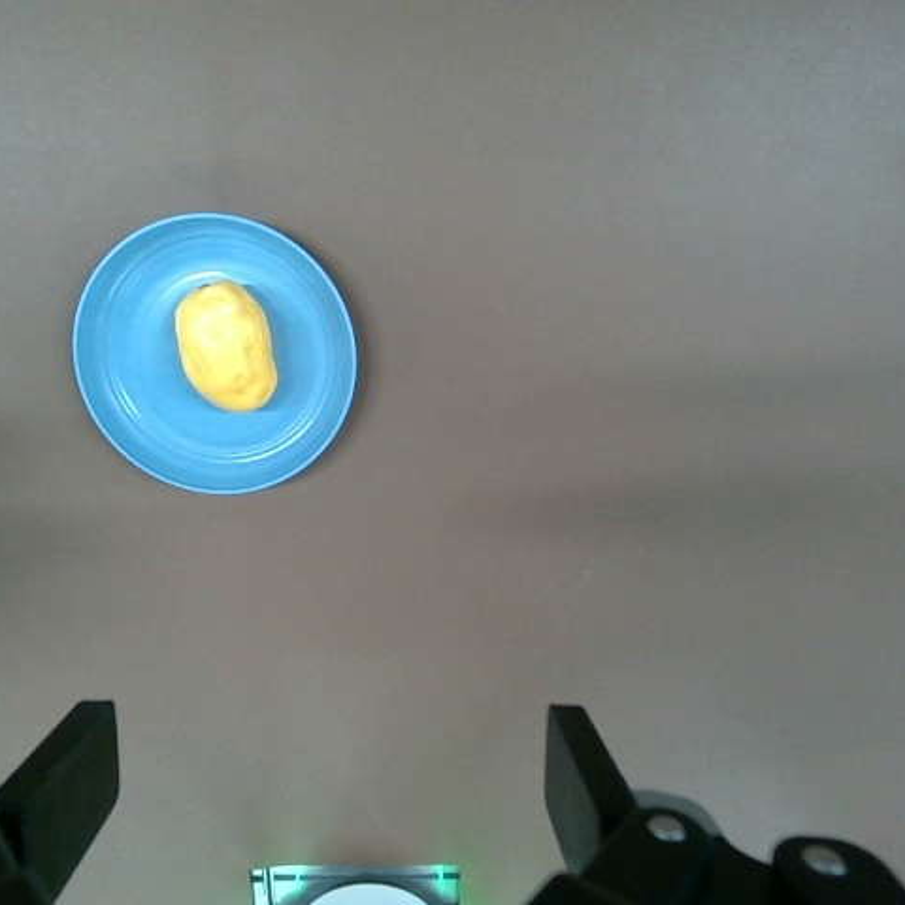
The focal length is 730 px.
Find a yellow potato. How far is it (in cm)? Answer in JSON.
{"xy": [225, 347], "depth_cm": 48.0}
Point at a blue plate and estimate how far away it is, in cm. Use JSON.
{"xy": [191, 444], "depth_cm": 54.4}
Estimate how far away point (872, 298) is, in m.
0.521
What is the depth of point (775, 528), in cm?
57.2
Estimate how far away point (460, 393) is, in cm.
54.2
